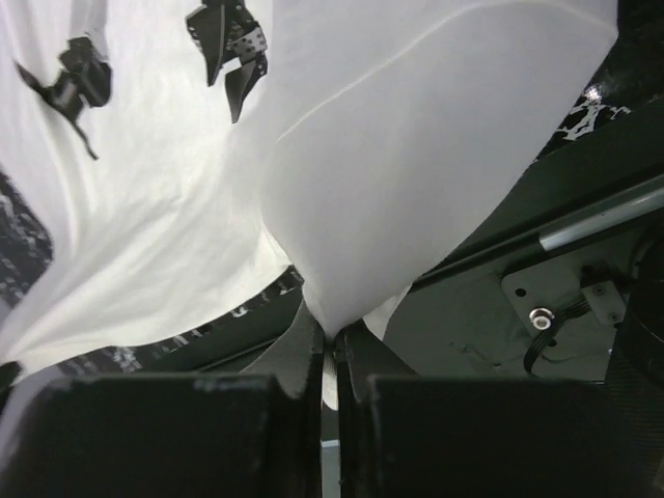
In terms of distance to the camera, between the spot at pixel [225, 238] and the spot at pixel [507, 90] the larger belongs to the spot at pixel [225, 238].
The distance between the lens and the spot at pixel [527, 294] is 257 mm.
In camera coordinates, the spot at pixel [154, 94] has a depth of 337 mm.
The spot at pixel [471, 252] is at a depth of 276 mm.
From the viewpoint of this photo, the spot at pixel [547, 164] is 229 mm away.
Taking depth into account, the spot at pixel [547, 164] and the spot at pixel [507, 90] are 55 mm apart.
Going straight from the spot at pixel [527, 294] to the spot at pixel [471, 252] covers 44 mm.
